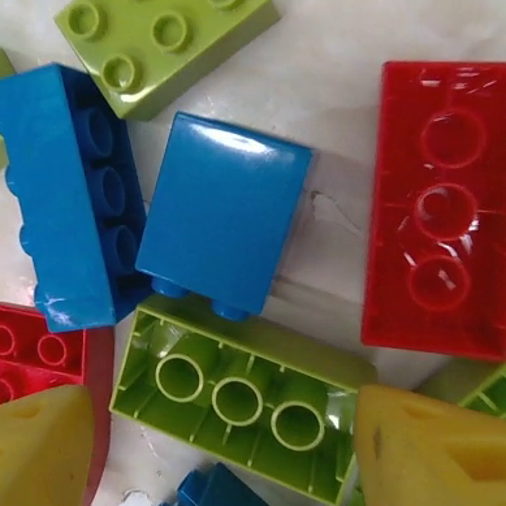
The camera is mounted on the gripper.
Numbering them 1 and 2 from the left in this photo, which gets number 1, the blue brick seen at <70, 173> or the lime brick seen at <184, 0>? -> The blue brick.
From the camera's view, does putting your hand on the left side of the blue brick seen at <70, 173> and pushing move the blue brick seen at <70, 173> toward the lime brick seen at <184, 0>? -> Yes.
